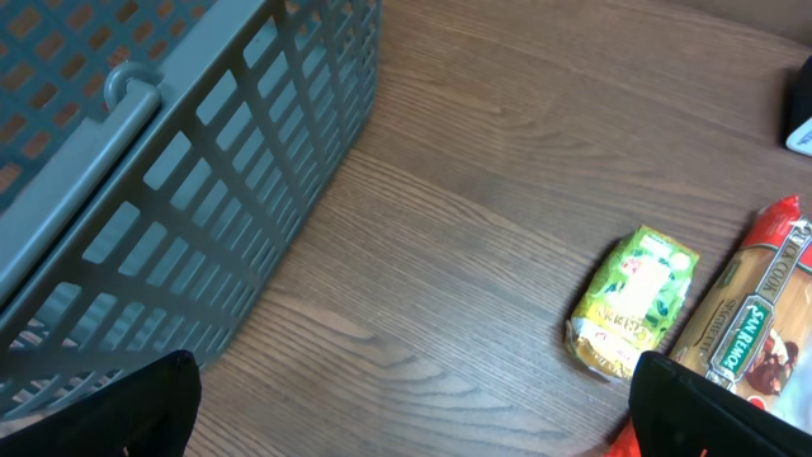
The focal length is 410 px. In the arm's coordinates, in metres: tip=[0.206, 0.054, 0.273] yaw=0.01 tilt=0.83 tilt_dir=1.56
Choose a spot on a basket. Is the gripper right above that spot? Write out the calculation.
Basket: at (150, 222)
Where the gripper would land: (397, 387)
Offset right in the image: about -0.115 m
Offset up in the image: about 0.067 m
Image right, in the arm's axes = (cos(yaw), sin(yaw)) = (cos(0.01), sin(0.01)) = (1.000, 0.010)
Image up, in the arm's axes = (-sin(yaw), cos(yaw)) = (-0.010, 1.000)
Move = offset right * image right + offset up * image up = -0.115 * (1.000, 0.010) + 0.067 * (-0.010, 1.000) = (-0.116, 0.066) m
Target = tip + move = (0.206, 0.054) + (-0.116, 0.066) = (0.090, 0.120) m
Distance to move = sqrt((-0.116)^2 + 0.066^2) = 0.133 m
Lined up (within 0.02 m)? 0.133 >= 0.02, so no
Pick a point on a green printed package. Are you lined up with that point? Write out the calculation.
Green printed package: at (624, 316)
Where the gripper would land: (397, 387)
Offset right in the image: about 0.192 m
Offset up in the image: about 0.056 m
Image right, in the arm's axes = (cos(yaw), sin(yaw)) = (cos(0.01), sin(0.01)) = (1.000, 0.010)
Image up, in the arm's axes = (-sin(yaw), cos(yaw)) = (-0.010, 1.000)
Move = offset right * image right + offset up * image up = 0.192 * (1.000, 0.010) + 0.056 * (-0.010, 1.000) = (0.191, 0.058) m
Target = tip + move = (0.206, 0.054) + (0.191, 0.058) = (0.397, 0.112) m
Distance to move = sqrt(0.191^2 + 0.058^2) = 0.200 m
Lined up (within 0.02 m)? 0.200 >= 0.02, so no
